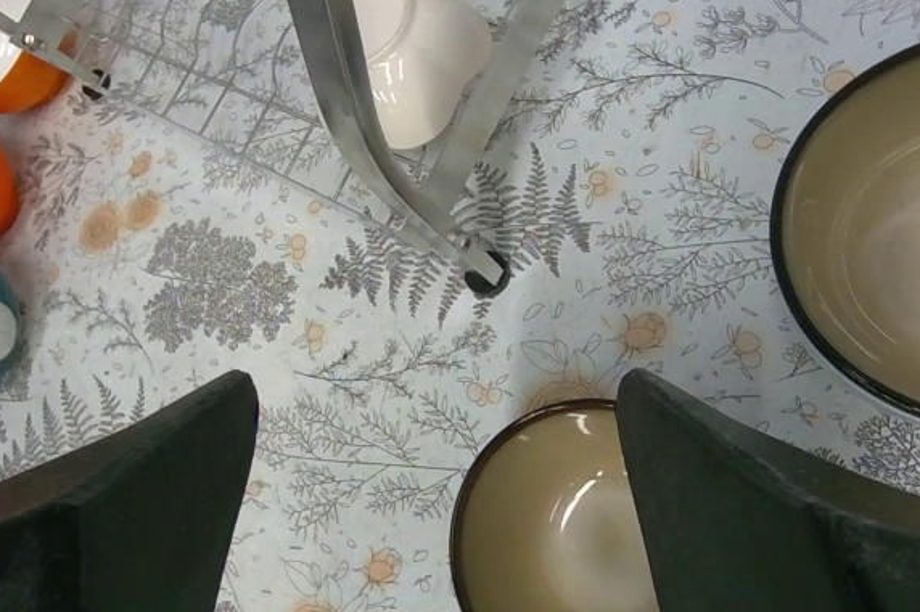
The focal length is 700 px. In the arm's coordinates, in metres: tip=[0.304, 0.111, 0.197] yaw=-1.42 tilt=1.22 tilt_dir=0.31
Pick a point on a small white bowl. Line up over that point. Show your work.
Small white bowl: at (425, 34)
Going straight down, the gripper lands at: (601, 453)
Gap right in the picture ≈ -0.053 m
Gap up in the picture ≈ 0.186 m
Picture right, in the arm's axes = (cos(yaw), sin(yaw)) = (cos(-1.42), sin(-1.42)) = (0.150, -0.989)
Picture up, in the arm's axes = (-sin(yaw), cos(yaw)) = (0.989, 0.150)
Move = gap right · picture right + gap up · picture up = -0.053 · (0.150, -0.989) + 0.186 · (0.989, 0.150) = (0.176, 0.080) m
Goal = tip + move = (0.304, 0.111) + (0.176, 0.080) = (0.480, 0.191) m
Distance to move = √(0.176² + 0.080²) = 0.193 m
Already lined up (within 0.02 m)? 0.193 ≥ 0.02, so no
